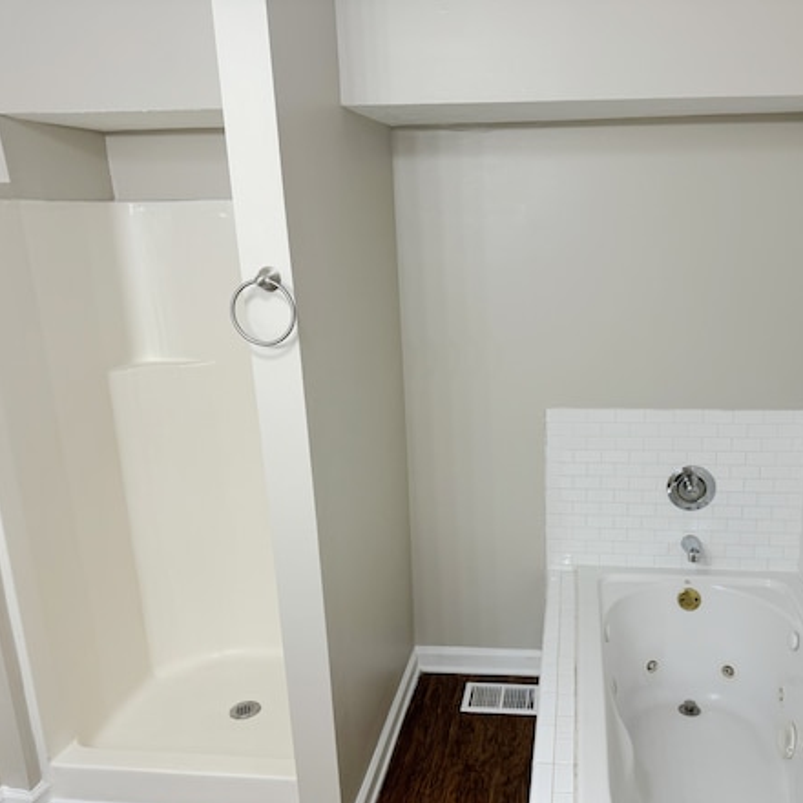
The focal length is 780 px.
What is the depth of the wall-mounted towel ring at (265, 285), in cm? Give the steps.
Endpoints: (267, 266), (267, 349)
True span ≈ 17.3 cm
Span in pixels = 349 - 266 = 83 px
Depth = focal length × true span / span in pixels = 780 × 17.3 / 83 = 162.6 cm
